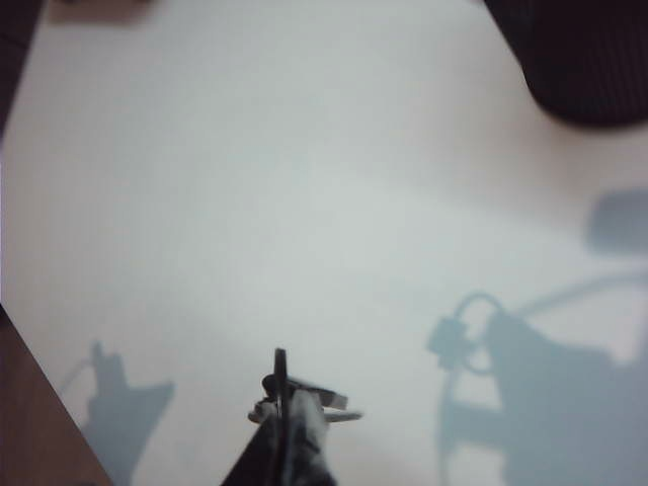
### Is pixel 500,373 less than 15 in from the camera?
yes

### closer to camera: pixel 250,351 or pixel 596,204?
pixel 596,204

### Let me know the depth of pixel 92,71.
23.3 in

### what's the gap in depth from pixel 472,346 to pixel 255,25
6.2 in

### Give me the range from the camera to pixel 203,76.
16.5 in

